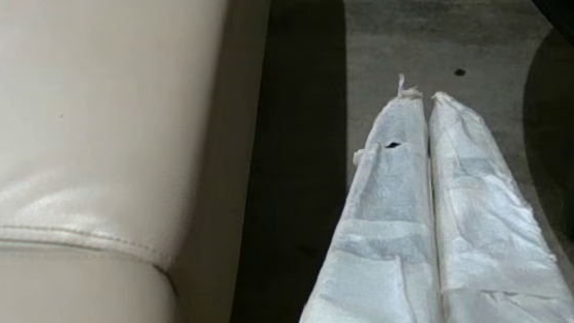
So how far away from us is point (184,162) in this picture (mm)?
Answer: 430 millimetres
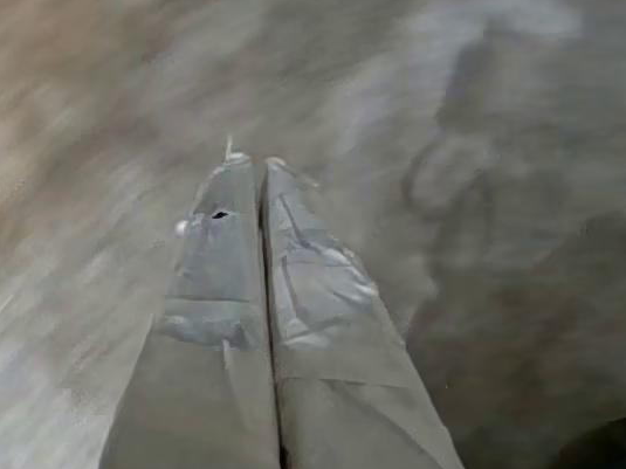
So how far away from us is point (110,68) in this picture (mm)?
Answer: 524 millimetres
